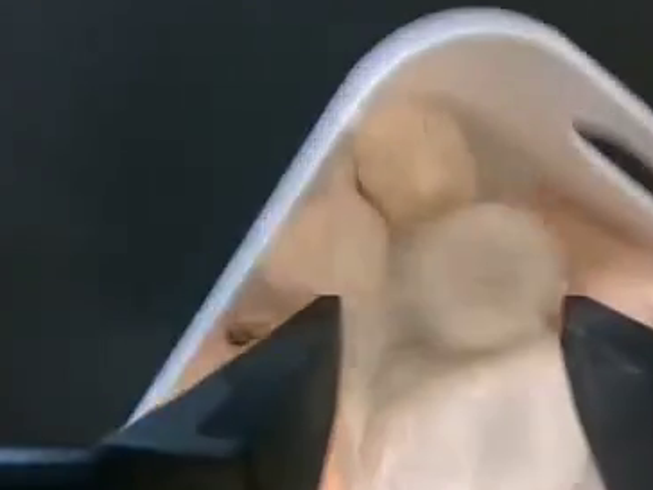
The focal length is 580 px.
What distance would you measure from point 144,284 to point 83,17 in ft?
0.245

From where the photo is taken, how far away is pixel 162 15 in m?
0.165

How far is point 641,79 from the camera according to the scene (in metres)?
0.169

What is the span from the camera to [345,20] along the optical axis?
0.165 metres

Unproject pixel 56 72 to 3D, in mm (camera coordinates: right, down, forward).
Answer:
(-71, -46, 168)

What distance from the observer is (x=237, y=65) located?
0.551 feet

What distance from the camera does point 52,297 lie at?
0.182 metres

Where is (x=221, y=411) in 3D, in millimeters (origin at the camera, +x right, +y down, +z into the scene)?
(-11, 18, 67)

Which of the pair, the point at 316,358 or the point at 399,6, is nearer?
the point at 316,358

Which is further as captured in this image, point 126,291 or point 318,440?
point 126,291

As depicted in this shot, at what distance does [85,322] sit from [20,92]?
0.217 feet

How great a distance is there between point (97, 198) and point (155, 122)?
0.089ft

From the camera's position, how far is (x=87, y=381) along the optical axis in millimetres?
188

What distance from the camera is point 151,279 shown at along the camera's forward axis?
180 millimetres

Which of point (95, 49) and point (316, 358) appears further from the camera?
point (95, 49)

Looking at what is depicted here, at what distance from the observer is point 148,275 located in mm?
180

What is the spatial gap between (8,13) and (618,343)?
16.8 cm
